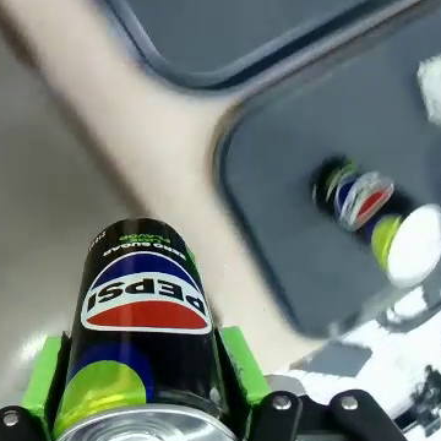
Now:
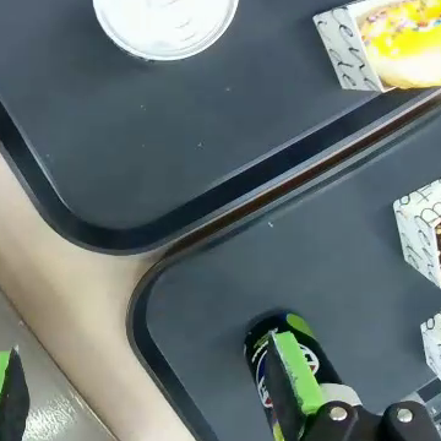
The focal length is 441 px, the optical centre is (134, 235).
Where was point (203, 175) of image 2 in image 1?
[276, 32]
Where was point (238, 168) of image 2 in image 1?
[302, 27]
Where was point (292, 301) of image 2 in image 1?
[347, 149]
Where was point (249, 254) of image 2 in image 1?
[313, 104]
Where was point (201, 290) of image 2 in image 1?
[274, 138]
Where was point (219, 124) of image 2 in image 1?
out of view
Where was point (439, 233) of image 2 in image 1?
out of view
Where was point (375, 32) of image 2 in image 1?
out of view
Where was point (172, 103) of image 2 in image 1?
out of view
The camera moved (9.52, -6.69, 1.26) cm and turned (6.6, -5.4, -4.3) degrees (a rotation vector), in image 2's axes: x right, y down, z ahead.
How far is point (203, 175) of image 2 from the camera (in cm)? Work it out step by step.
Match in image 1: (276, 32)
Lens distortion: too large to triangulate
Depth by eye ≈ 27.8 cm
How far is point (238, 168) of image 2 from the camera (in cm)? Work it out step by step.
Match in image 1: (302, 27)
Lens distortion: too large to triangulate
Depth by eye ≈ 27.6 cm
